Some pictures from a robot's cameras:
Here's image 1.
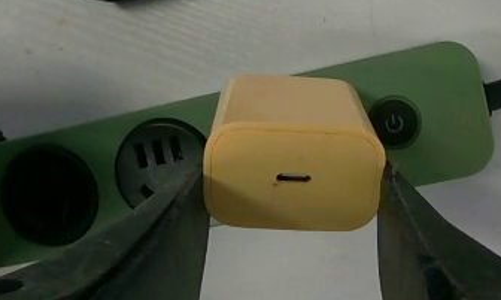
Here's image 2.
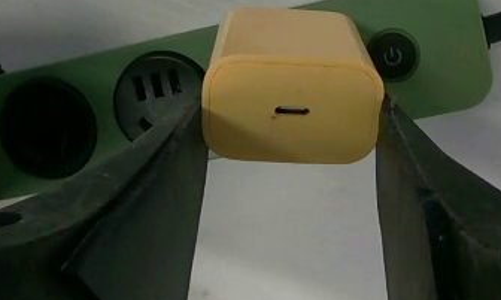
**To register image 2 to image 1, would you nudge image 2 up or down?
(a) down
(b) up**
(a)

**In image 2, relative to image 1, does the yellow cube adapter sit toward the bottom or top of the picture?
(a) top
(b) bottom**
(a)

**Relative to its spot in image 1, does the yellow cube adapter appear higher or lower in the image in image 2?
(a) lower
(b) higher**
(b)

